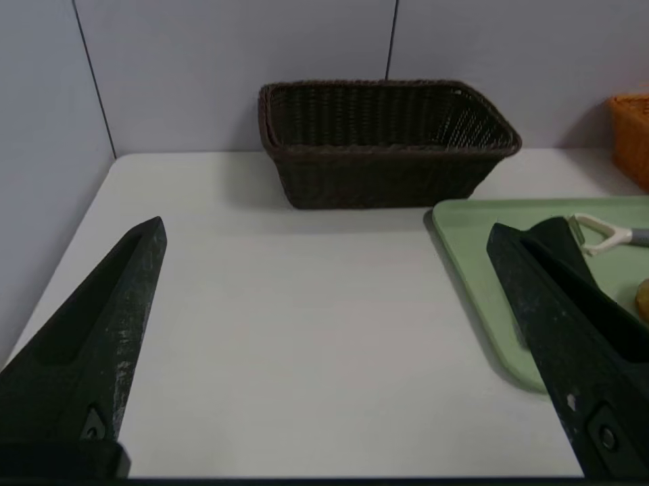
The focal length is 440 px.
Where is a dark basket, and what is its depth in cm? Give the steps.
Location: (381, 159)
Edge pixels: (263, 145), (521, 143)
Size in pixels = sqrt((521 - 263)^2 + (145 - 143)^2) = 258 px
Actual size: about 28.5 cm
Distance = focal length * actual size / size in pixels = 440 * 28.5 / 258 = 48.6 cm
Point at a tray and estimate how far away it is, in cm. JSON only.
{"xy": [625, 265], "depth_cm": 46.5}
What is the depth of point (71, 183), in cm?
52.7
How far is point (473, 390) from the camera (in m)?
0.355
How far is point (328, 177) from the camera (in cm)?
49.4
